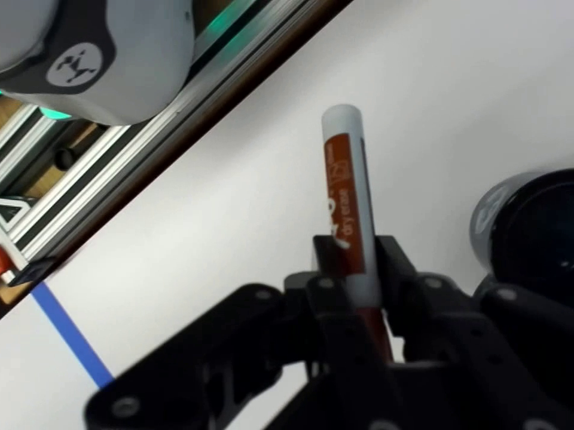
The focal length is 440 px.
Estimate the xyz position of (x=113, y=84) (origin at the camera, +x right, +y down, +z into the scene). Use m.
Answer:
(-0.121, -0.092, 0.304)

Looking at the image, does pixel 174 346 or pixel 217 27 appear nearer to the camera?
pixel 174 346

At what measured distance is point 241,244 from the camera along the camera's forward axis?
422 millimetres

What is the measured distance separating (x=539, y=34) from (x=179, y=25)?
0.28m

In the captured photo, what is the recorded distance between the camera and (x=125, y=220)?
442mm

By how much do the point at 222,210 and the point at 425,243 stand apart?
188mm

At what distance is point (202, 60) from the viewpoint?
367 millimetres

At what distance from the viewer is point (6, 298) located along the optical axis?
0.48 metres

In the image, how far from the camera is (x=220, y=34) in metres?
0.36

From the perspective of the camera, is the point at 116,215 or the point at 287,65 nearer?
the point at 287,65

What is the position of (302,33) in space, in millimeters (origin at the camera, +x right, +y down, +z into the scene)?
(14, -162, 392)

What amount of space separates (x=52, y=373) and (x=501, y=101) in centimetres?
52.7

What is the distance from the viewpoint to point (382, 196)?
1.283 ft

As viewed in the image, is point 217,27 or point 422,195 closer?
point 217,27

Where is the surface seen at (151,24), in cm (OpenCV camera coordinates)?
(-9.2, -13.0, 29.7)

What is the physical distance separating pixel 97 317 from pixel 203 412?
1.403 feet

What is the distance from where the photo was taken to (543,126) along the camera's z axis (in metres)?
0.36

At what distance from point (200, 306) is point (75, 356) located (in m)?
0.16

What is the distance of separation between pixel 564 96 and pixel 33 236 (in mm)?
485

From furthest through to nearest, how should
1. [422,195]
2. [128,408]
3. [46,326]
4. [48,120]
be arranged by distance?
[46,326]
[48,120]
[422,195]
[128,408]

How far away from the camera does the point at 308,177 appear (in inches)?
15.80

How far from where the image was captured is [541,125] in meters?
0.36

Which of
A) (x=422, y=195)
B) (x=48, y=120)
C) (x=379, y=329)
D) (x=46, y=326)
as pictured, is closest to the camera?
(x=379, y=329)
